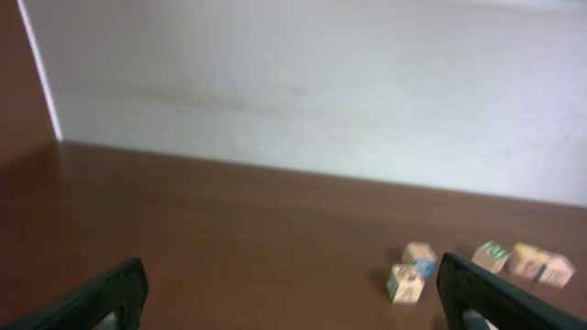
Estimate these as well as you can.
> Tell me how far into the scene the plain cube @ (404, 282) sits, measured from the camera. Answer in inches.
14 inches
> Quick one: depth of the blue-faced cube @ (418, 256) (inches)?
15 inches
